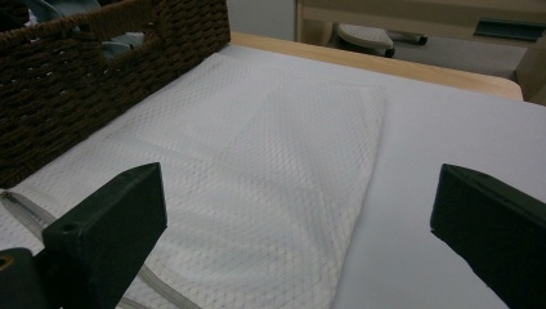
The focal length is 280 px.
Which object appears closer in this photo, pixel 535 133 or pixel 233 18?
pixel 535 133

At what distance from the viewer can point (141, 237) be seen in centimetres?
7.8

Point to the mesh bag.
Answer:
(258,179)

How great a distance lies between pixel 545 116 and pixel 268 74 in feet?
1.07

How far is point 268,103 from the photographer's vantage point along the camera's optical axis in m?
0.34

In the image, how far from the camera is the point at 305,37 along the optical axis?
5.076ft

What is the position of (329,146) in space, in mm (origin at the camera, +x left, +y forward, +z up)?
(-57, 282, 8)

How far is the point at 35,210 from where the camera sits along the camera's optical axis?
0.23 m

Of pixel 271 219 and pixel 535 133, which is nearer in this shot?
pixel 271 219

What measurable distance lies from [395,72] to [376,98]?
0.11 metres

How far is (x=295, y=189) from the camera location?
9.54 inches

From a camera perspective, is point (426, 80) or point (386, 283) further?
point (426, 80)

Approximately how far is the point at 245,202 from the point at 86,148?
187 millimetres

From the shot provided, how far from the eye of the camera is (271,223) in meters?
0.22

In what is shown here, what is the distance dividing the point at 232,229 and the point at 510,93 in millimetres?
412

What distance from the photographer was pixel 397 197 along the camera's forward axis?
0.23 m

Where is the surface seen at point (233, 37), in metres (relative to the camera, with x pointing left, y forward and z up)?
(0.071, 0.510, 0.212)

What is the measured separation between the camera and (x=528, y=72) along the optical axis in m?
1.35

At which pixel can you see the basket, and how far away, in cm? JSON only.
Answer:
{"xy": [77, 77], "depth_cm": 28.1}
